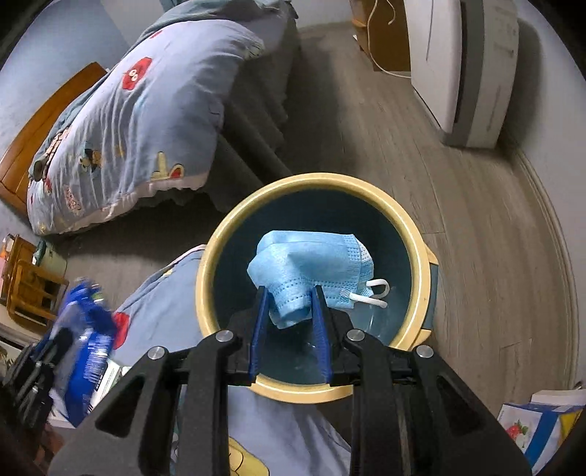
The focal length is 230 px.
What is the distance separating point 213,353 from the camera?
0.216ft

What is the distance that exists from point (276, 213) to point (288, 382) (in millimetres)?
218

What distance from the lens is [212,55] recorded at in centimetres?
21.2

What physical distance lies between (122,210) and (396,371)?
2.187ft

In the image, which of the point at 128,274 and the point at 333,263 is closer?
the point at 333,263

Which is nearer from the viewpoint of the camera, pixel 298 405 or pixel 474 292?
pixel 298 405

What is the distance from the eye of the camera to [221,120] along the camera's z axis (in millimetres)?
266

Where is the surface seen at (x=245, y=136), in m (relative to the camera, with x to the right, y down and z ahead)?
(-0.083, -0.196, 0.387)

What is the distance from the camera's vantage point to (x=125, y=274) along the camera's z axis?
2.310 feet

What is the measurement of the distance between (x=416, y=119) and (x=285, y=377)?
86.7 cm

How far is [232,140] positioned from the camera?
0.38m

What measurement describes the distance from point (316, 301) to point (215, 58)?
1.021 ft

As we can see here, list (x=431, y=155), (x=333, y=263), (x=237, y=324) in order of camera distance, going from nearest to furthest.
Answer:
(x=237, y=324), (x=333, y=263), (x=431, y=155)

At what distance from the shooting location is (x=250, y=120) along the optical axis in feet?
1.39

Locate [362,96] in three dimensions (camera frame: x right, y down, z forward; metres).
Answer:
(0.305, -0.608, 0.782)

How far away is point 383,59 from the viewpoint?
79.3 cm

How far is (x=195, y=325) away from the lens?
0.856 feet
